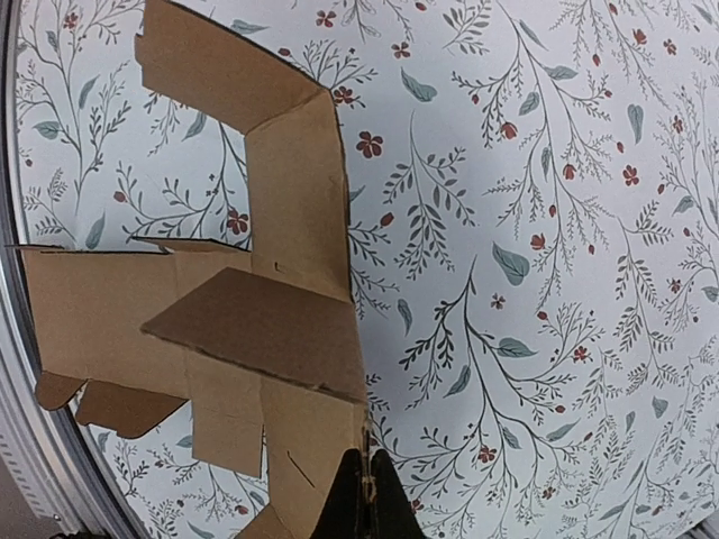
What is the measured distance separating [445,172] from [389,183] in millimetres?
37

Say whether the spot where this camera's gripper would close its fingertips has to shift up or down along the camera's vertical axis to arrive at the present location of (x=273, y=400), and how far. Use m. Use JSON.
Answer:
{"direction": "down", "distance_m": 0.023}

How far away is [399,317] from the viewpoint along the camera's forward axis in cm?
24.5

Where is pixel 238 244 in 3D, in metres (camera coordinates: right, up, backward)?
(-0.078, 0.015, -0.234)

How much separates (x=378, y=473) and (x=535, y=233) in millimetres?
211

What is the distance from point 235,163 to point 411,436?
0.734 ft

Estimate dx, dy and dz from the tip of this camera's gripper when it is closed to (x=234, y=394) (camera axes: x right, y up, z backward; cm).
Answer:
(-8.3, -3.0, -13.7)

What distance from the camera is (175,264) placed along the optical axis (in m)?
0.228

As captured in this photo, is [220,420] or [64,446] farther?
[64,446]

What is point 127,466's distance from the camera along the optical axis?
0.847ft

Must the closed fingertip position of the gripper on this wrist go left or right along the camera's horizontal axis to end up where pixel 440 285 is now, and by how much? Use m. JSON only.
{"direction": "right", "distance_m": 0.050}

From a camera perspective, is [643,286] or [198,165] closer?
[198,165]

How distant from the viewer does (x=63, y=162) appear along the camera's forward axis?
220 millimetres

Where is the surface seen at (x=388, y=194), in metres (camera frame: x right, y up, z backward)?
(0.017, 0.045, -0.234)

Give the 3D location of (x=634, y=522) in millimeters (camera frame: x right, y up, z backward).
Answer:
(314, -294, -294)

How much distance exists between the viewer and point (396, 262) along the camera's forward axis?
9.46 inches

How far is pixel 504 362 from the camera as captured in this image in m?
0.253

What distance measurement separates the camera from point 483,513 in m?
0.275

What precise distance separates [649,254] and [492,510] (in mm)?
252

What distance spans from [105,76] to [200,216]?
5.37 inches

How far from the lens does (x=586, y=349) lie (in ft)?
0.838

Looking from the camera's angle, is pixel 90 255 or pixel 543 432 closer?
pixel 90 255

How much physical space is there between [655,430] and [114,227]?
0.498 meters

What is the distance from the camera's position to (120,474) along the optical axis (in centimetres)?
25.9

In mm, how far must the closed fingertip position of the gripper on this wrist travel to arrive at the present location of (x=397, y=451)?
189
